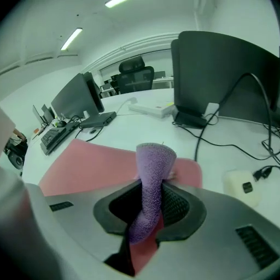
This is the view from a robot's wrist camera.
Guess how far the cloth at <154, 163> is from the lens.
9.2 cm

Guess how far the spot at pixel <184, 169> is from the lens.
12.6 cm

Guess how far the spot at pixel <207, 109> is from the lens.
19.2 cm

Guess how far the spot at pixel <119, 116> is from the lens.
38.3 cm

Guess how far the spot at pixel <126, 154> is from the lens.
18.8 cm

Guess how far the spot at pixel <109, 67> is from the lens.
300.3 cm

